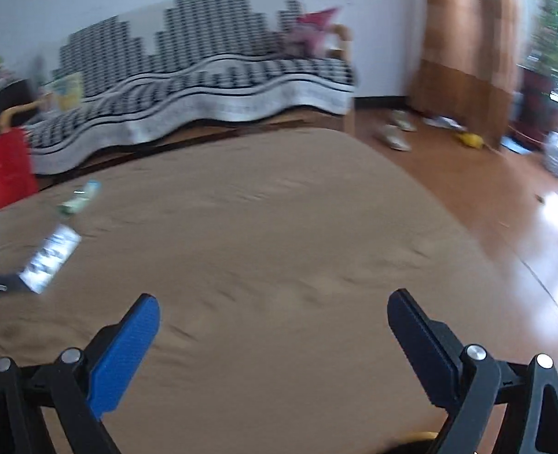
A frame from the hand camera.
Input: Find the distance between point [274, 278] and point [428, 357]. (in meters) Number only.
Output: 0.201
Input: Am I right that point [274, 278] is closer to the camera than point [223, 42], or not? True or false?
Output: true
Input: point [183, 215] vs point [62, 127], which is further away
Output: point [62, 127]
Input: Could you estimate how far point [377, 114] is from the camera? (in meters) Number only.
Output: 1.854
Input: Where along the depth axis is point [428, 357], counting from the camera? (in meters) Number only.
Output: 0.073
